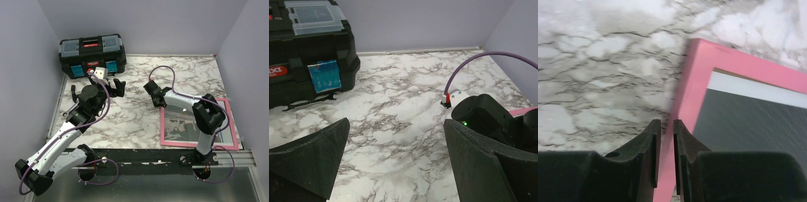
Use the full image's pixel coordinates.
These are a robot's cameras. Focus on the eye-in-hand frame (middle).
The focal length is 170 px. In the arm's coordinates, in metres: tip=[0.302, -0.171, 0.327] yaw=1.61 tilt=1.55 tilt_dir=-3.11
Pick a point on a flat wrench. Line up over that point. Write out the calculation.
Flat wrench: pixel (309, 102)
Spot straight below the gripper: (373, 190)
Error right in the picture: about -0.214 m
Error up in the picture: about 0.220 m
Picture right, in the arm's axes = (cos(yaw), sin(yaw)) = (cos(1.61), sin(1.61)) = (-0.039, 0.999)
Picture up, in the arm's axes = (-sin(yaw), cos(yaw)) = (-0.999, -0.039)
Move = error right * picture right + error up * picture up = -0.214 * (-0.039, 0.999) + 0.220 * (-0.999, -0.039) = (-0.211, -0.222) m
New position = tip + move = (0.302, -0.171) + (-0.211, -0.222) = (0.091, -0.393) m
Distance to move = sqrt((-0.211)^2 + (-0.222)^2) = 0.306 m
Already lined up (within 0.02 m)? 0.306 >= 0.02, so no
